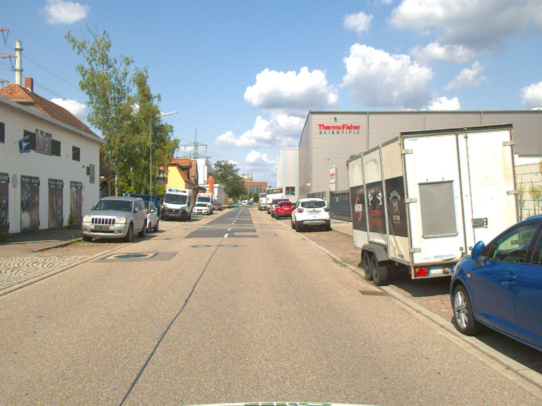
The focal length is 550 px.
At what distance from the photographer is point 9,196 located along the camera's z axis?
19.3 m

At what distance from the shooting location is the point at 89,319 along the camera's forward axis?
7.50 m

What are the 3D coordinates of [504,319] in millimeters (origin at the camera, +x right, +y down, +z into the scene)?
(2433, 1159, 5762)

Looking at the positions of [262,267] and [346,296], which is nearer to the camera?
[346,296]

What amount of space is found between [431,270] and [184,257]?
818 cm

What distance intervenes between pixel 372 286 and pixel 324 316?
3.35 m

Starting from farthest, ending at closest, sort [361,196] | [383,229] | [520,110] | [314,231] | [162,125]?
[520,110] → [162,125] → [314,231] → [361,196] → [383,229]

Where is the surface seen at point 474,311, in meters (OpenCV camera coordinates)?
(2.41, 1.22, 6.53)

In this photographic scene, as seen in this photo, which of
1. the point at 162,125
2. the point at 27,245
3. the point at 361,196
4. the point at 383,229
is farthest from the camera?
the point at 162,125

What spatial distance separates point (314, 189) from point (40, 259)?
4584cm

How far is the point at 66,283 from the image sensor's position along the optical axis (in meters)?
11.0

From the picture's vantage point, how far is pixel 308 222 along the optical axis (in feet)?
92.9

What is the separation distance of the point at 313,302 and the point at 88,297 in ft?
12.7

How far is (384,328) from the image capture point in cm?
713

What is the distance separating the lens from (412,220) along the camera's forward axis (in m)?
9.16

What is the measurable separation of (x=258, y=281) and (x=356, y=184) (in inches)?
146

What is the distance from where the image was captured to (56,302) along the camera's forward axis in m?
8.91

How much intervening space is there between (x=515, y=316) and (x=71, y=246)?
55.7ft

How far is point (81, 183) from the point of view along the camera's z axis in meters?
27.9

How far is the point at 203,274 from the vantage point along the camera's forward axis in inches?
471

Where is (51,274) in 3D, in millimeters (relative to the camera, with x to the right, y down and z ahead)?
(-4969, 1557, 12308)

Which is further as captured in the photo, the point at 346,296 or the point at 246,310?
the point at 346,296

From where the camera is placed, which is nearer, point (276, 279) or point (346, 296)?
point (346, 296)
